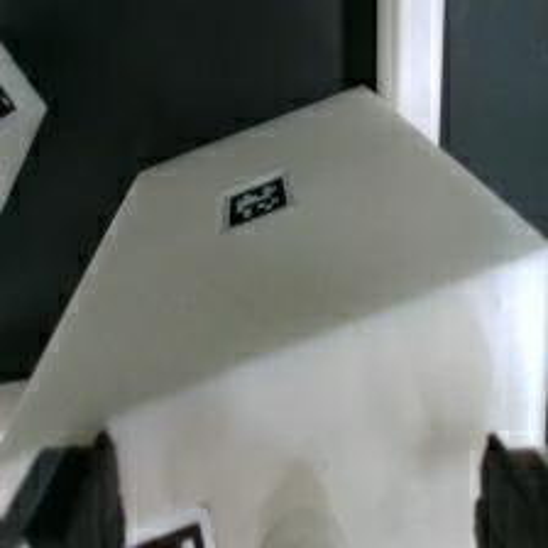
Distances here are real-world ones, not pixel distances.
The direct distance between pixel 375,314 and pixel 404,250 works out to 0.7 in.
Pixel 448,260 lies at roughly 3.4 in from the camera.
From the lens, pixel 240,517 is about 3.5 in away.
